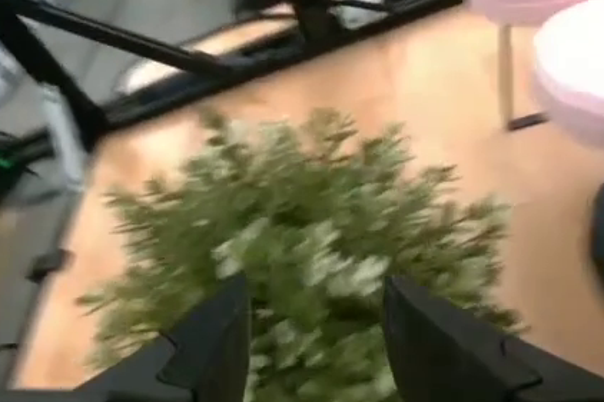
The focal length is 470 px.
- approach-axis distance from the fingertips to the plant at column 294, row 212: 0.061 m
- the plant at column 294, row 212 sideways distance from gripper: left: 0.002 m
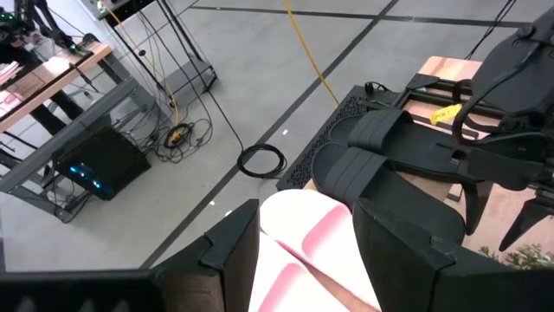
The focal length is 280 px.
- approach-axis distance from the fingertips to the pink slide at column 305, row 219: 0.239 m
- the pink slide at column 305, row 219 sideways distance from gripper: right: 0.025 m
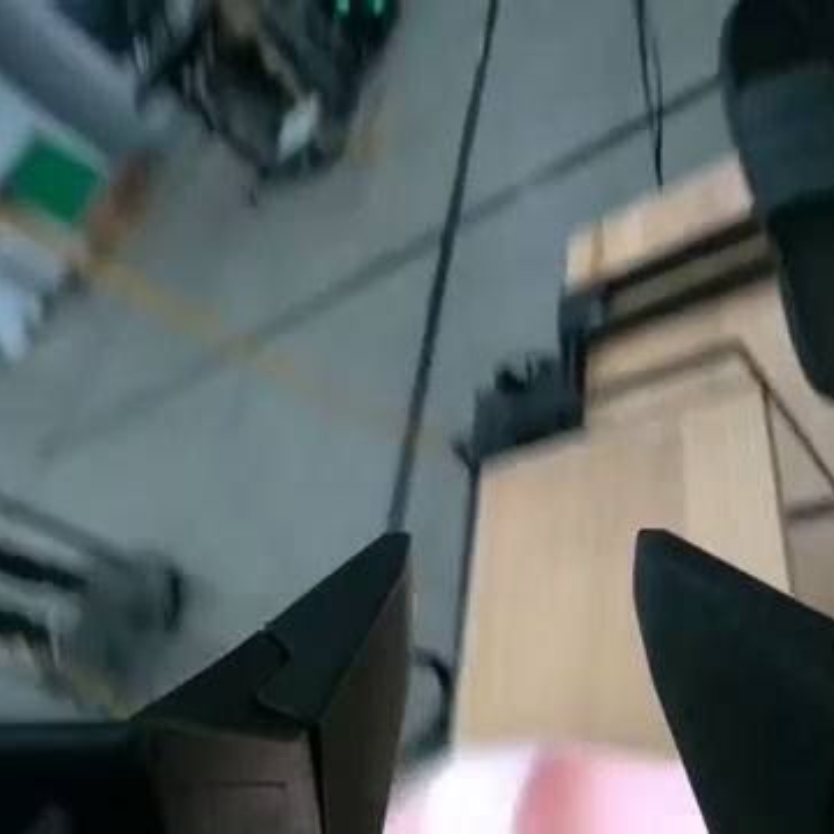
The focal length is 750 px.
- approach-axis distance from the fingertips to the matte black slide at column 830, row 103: 0.309 m
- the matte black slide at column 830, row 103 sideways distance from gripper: right: 0.180 m
